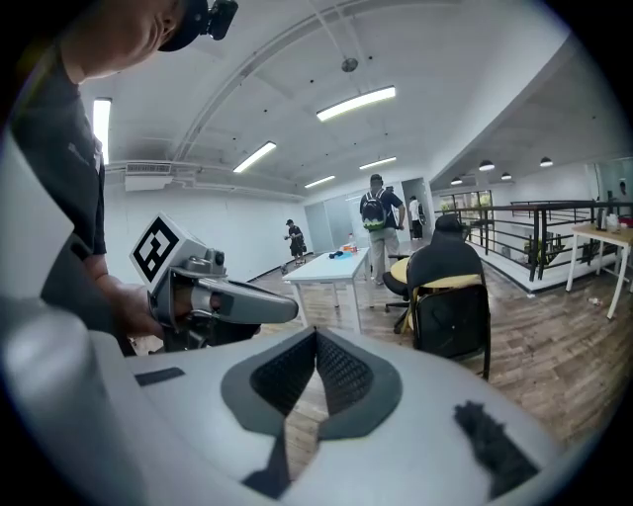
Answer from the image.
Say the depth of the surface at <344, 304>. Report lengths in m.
The z-distance from the camera to the surface at <344, 304> is 2.03 meters.
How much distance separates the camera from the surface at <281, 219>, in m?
The image puts the surface at <281, 219> at a depth of 5.63 meters.
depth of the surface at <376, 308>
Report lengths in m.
The surface at <376, 308> sits 1.75 meters from the camera.
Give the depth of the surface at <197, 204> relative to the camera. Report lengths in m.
The z-distance from the camera to the surface at <197, 204> is 3.17 meters.
